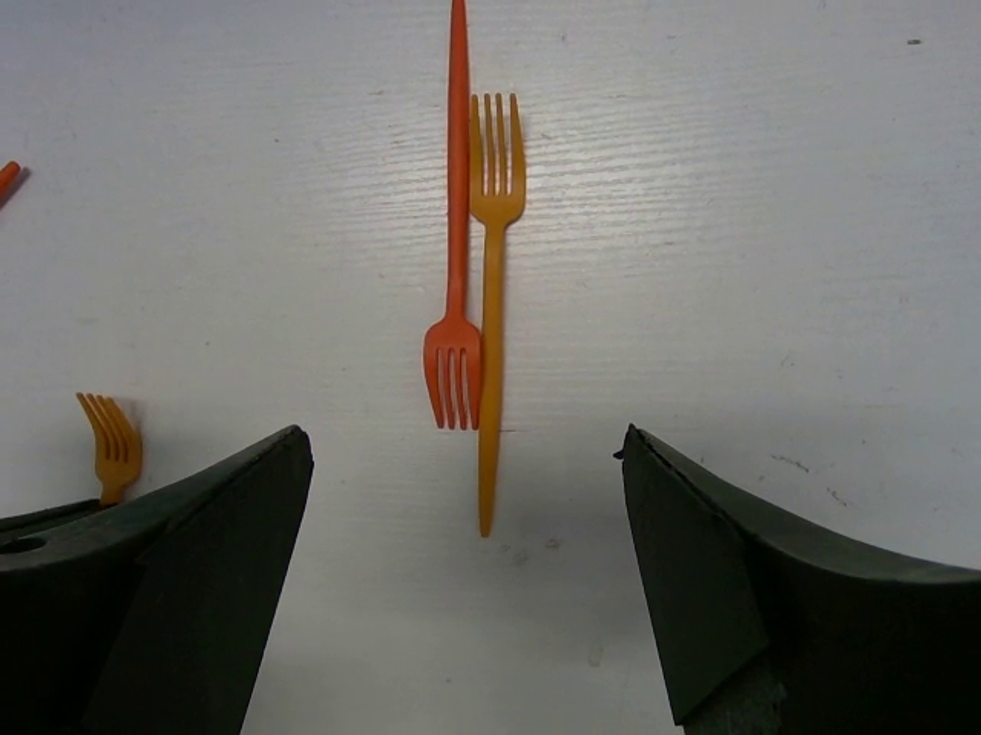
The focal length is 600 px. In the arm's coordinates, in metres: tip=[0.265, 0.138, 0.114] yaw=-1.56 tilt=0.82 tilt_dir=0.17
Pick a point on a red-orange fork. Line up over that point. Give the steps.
Red-orange fork: pixel (456, 276)
Where the gripper would land: (516, 397)
Error right in the image ≈ -0.024 m
Error up in the image ≈ 0.049 m
Image right, in the arm's axes = (cos(yaw), sin(yaw)) = (cos(-1.56), sin(-1.56)) = (0.011, -1.000)
Image up, in the arm's axes = (-sin(yaw), cos(yaw)) = (1.000, 0.011)
Move = error right * image right + error up * image up = -0.024 * (0.011, -1.000) + 0.049 * (1.000, 0.011) = (0.049, 0.025) m
Goal = tip + move = (0.265, 0.138) + (0.049, 0.025) = (0.314, 0.163) m
Distance to move = sqrt(0.049^2 + 0.025^2) = 0.055 m
Lined up already (within 0.02 m)? 0.055 >= 0.02, so no
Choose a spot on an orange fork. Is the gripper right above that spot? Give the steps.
Orange fork: pixel (494, 308)
Where the gripper would land: (516, 397)
Error right in the image ≈ -0.009 m
Error up in the image ≈ 0.036 m
Image right, in the arm's axes = (cos(yaw), sin(yaw)) = (cos(-1.56), sin(-1.56)) = (0.011, -1.000)
Image up, in the arm's axes = (-sin(yaw), cos(yaw)) = (1.000, 0.011)
Move = error right * image right + error up * image up = -0.009 * (0.011, -1.000) + 0.036 * (1.000, 0.011) = (0.036, 0.009) m
Goal = tip + move = (0.265, 0.138) + (0.036, 0.009) = (0.301, 0.147) m
Distance to move = sqrt(0.036^2 + 0.009^2) = 0.037 m
Lined up (within 0.02 m)? 0.037 >= 0.02, so no
